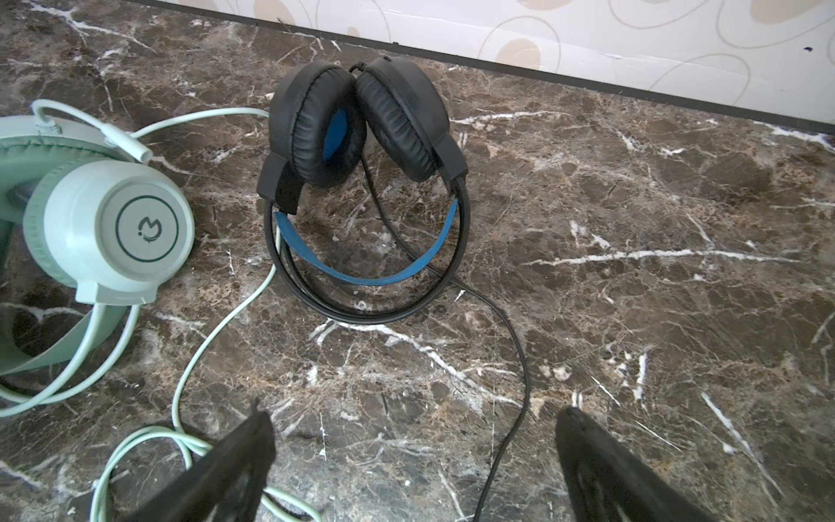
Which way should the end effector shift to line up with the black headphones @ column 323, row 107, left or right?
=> left
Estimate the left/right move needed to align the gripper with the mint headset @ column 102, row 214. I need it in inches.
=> left 9 inches
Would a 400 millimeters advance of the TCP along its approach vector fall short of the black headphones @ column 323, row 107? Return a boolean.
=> false
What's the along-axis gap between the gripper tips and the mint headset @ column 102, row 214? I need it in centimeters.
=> 14 centimeters
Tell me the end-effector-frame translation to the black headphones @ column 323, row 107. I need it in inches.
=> left 3 inches, then up 3 inches, then forward 8 inches
